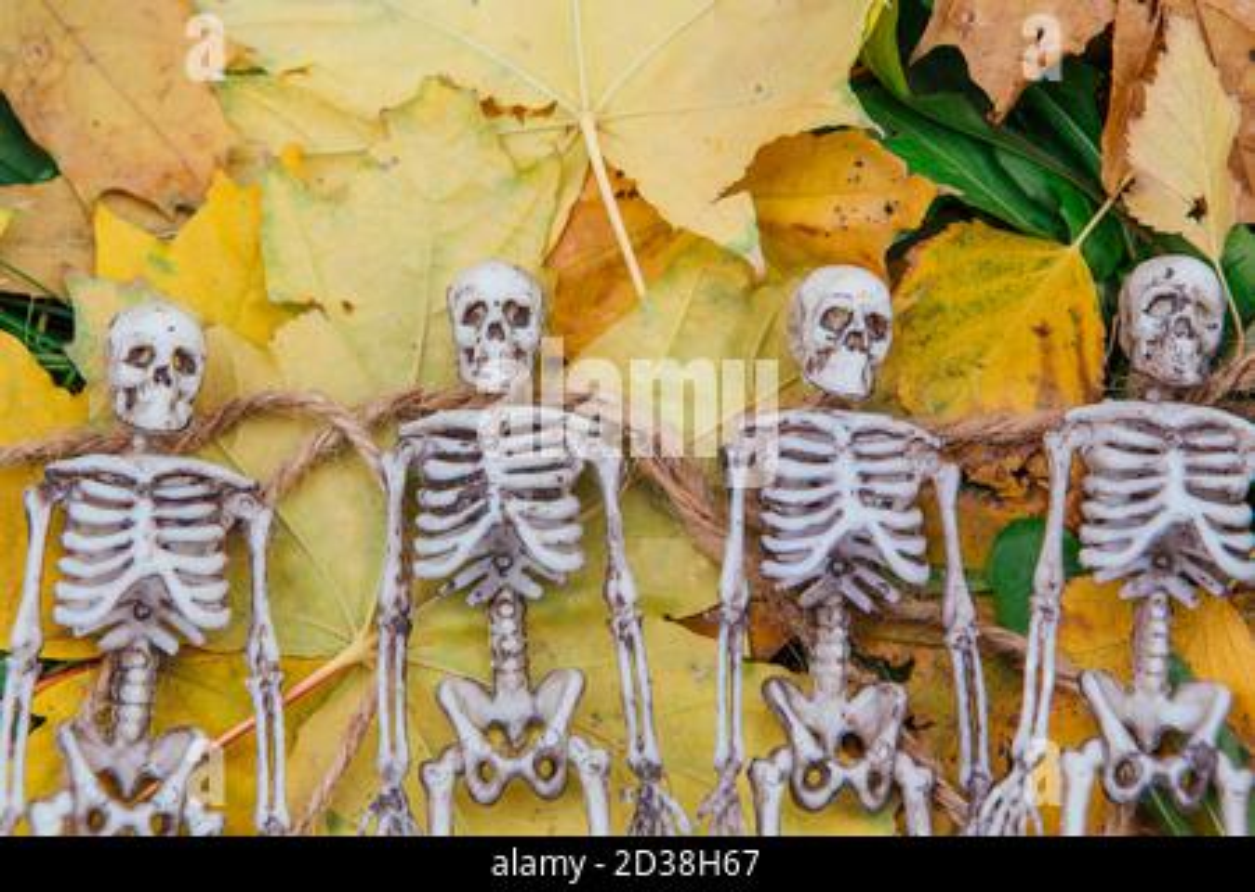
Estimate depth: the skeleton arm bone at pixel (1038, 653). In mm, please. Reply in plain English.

Roughly 483 millimeters from the viewpoint.

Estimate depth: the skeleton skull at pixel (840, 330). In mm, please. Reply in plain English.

Roughly 486 millimeters from the viewpoint.

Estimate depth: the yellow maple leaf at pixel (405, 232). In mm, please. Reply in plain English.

Roughly 502 millimeters from the viewpoint.

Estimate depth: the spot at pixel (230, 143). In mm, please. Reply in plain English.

Roughly 511 millimeters from the viewpoint.

